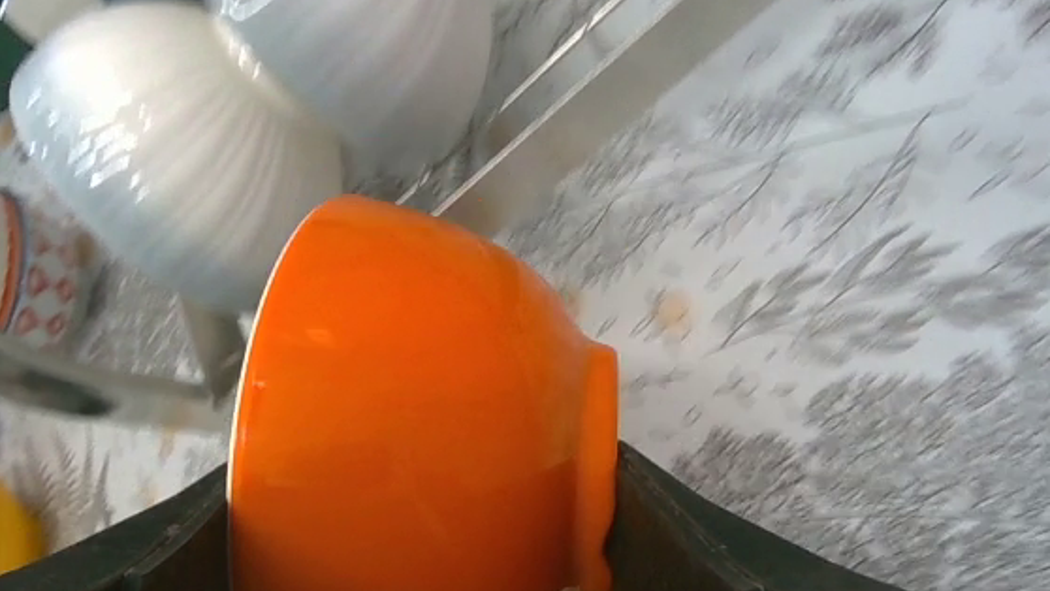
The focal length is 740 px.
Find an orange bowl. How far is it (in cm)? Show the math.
Position in the image: (424, 437)
Endpoints: (230, 476), (612, 476)
Apparent size = 612 - 230 = 382 px
Physical size ~ 6.3 cm
Distance from the camera = focal length * physical size / apparent size = 740 * 6.3 / 382 = 12.2 cm
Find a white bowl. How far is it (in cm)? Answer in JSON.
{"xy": [153, 121], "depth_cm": 21.3}
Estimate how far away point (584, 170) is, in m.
0.283
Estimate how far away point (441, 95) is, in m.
0.217
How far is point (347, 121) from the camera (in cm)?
20.7
